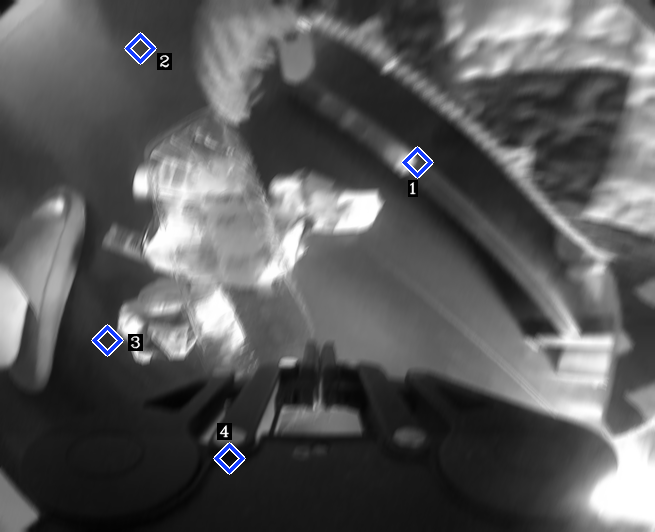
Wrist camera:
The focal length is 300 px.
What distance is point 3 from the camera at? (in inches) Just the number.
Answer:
11.4
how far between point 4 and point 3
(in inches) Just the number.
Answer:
13.4
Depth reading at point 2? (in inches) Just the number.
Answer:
14.1
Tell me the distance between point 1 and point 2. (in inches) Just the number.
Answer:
20.9
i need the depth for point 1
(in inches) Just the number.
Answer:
11.1
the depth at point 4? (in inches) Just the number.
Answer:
1.9
